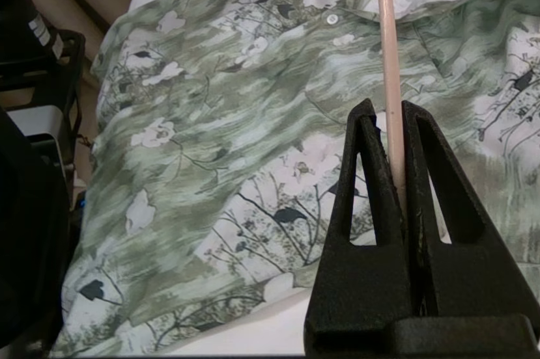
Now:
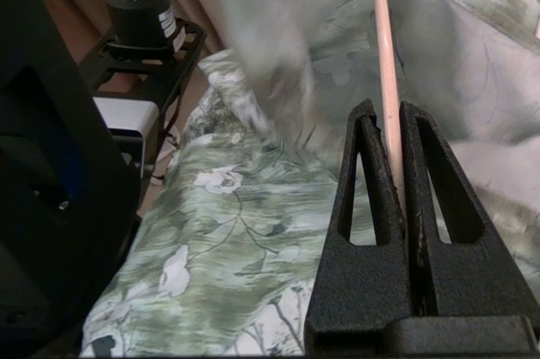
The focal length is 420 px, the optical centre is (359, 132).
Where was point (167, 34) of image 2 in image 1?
[43, 42]
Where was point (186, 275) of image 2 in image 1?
[151, 209]
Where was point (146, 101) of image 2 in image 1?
[47, 106]
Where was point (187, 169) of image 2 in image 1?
[120, 138]
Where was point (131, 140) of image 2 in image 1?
[46, 143]
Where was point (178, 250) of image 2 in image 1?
[136, 197]
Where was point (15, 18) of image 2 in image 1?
out of view
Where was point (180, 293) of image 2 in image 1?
[150, 222]
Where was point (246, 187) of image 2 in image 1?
[181, 133]
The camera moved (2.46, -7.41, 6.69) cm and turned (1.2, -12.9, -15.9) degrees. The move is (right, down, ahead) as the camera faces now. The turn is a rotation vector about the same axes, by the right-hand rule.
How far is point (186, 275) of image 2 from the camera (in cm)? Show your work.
In image 1: (151, 209)
Lens distortion: small
Without the rotation = (151, 209) rotated by (-1.2, 12.9, 15.9) degrees = (244, 168)
Parallax in y = 168 - 275 = -107 px
Pixels from centre = 168 - 132 = 36 px
Depth = (focal length * move down - pixels from centre * move ahead) / parallax = (420 * (-7.41) - 36 * 6.69) / (-107) = (-3112.2 - 240.84) / (-107) = -3353.04 / (-107) = 31.3 cm
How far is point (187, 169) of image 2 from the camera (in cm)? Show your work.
In image 1: (120, 138)
Lens distortion: small
Without the rotation = (120, 138) rotated by (-1.2, 12.9, 15.9) degrees = (237, 98)
Parallax in y = 98 - 169 = -71 px
Pixels from centre = 98 - 132 = -34 px
Depth = (focal length * move down - pixels from centre * move ahead) / parallax = (420 * (-7.41) - (-34) * 6.69) / (-71) = (-3112.2 - (-227.46)) / (-71) = -2884.74 / (-71) = 40.6 cm
